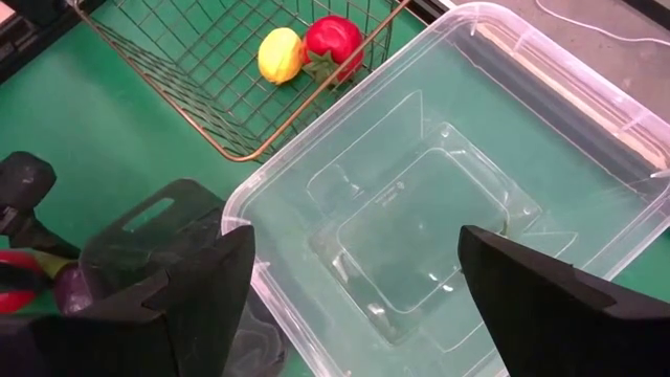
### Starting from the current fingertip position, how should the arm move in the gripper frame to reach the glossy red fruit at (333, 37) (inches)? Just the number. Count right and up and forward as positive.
-0.5, 3.0, 11.4

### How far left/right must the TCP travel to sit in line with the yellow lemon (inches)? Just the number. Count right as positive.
-2.8

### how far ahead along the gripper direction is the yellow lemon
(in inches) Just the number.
12.4

